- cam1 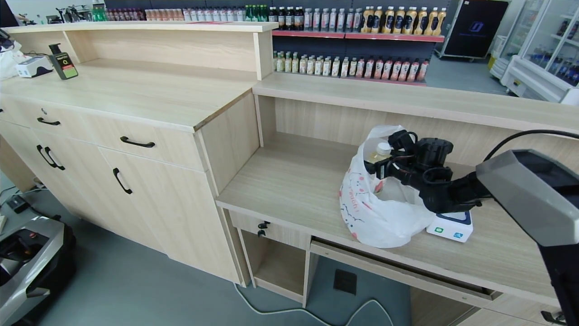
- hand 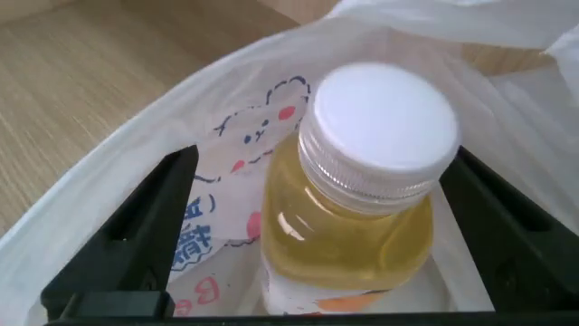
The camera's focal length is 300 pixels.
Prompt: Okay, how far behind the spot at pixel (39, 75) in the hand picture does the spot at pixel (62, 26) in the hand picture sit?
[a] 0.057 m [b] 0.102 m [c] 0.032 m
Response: [a]

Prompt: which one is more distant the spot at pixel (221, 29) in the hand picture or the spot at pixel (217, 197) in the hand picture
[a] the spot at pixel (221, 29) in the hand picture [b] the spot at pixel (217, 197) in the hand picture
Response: [a]

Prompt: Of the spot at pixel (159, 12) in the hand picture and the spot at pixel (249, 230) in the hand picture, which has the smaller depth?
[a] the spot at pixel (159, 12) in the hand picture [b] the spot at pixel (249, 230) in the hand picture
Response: [b]

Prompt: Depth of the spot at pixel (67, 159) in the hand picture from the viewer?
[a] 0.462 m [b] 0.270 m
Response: [b]

